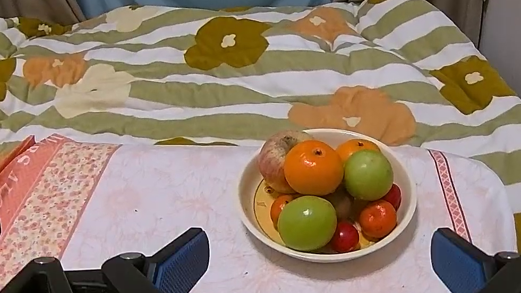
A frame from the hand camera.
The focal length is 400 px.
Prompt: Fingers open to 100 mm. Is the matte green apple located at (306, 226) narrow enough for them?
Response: Yes

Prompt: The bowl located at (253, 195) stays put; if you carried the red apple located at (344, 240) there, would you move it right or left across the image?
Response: left

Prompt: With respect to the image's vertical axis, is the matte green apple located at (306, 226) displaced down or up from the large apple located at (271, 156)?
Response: down

